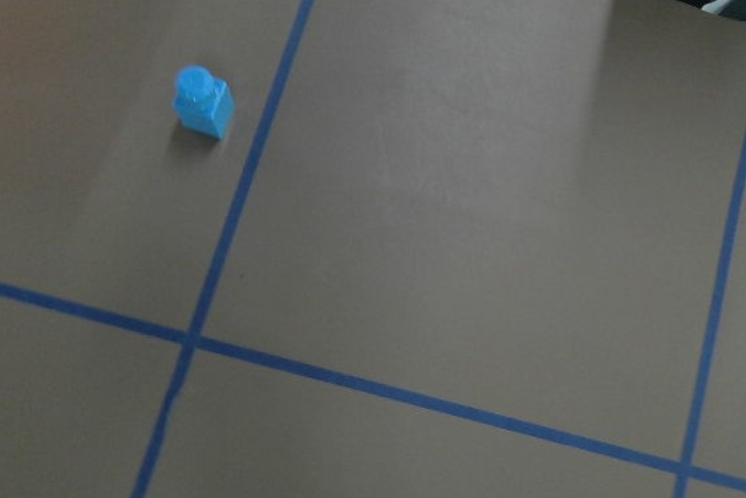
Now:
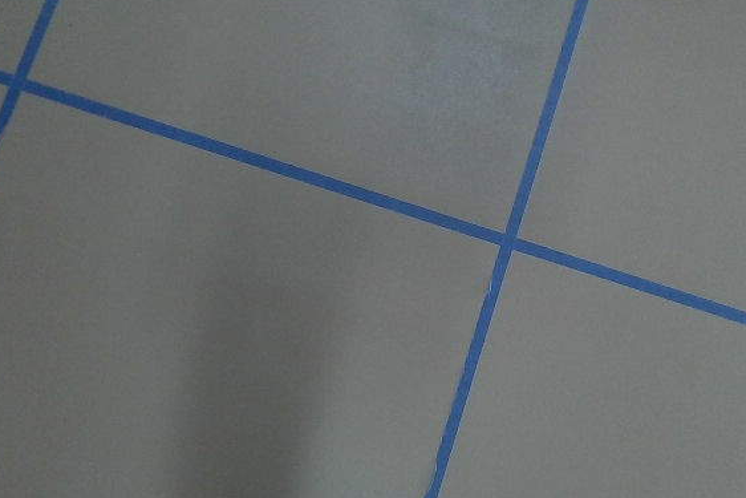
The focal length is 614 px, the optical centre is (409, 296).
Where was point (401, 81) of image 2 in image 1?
[569, 314]
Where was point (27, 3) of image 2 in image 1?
[195, 256]
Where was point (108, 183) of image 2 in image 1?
[289, 441]
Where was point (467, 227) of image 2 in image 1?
[645, 459]
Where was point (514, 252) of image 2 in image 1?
[690, 481]
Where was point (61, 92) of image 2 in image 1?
[237, 347]
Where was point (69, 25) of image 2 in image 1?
[240, 277]
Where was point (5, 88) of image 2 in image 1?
[179, 346]
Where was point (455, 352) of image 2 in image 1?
out of view
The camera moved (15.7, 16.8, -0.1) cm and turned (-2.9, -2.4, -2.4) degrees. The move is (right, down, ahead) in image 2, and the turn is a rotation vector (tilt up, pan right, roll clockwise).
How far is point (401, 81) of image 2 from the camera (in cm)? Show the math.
Same point in image 1: (569, 314)
Lens distortion: small
With the camera's turn undone = (569, 314) rotated by (2.9, 2.4, 2.4) degrees = (596, 290)
Parallax in y = 290 - 81 = 209 px
Pixels from centre = 290 - 296 = -6 px
Depth = (focal length * move down - pixels from centre * move ahead) / parallax = (614 * 16.8 - (-6) * (-0.1)) / 209 = (10315.2 - 0.6) / 209 = 10314.6 / 209 = 49.4 cm
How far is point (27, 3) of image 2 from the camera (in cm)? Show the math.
Same point in image 1: (195, 256)
Lens distortion: small
With the camera's turn undone = (195, 256) rotated by (2.9, 2.4, 2.4) degrees = (225, 217)
Parallax in y = 217 - 3 = 214 px
Pixels from centre = 217 - 296 = -79 px
Depth = (focal length * move down - pixels from centre * move ahead) / parallax = (614 * 16.8 - (-79) * (-0.1)) / 214 = (10315.2 - 7.9) / 214 = 10307.3 / 214 = 48.2 cm
